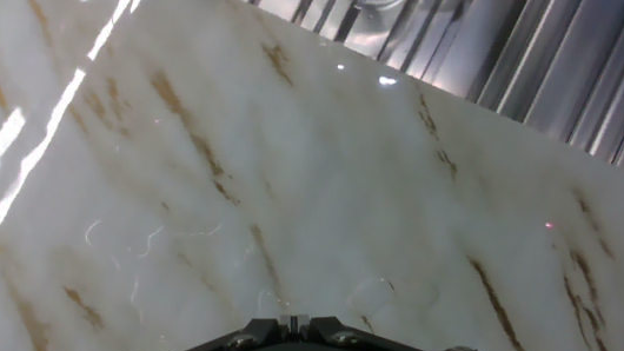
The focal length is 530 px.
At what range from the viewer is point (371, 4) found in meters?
0.45

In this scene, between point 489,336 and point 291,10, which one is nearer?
point 489,336

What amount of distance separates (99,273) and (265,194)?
0.15 m

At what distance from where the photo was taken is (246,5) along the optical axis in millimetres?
451

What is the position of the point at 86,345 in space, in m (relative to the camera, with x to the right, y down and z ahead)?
(-0.180, 0.136, 0.424)

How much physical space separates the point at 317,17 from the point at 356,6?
0.03m

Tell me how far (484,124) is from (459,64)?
5.4 centimetres

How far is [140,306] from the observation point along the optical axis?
0.43 meters

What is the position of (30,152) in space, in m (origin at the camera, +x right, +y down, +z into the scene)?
(-0.235, -0.019, 0.442)

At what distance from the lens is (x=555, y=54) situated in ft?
1.45

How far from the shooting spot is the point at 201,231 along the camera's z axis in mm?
432

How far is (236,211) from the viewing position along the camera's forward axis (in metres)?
0.43

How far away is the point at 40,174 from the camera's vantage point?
0.44m

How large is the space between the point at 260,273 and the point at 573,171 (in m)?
0.26

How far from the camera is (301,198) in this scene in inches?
17.01

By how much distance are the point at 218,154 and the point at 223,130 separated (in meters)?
0.02

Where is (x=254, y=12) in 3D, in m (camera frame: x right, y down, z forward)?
(-0.048, -0.138, 0.450)

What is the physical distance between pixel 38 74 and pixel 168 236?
0.582 feet

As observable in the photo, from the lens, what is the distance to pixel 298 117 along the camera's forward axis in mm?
439
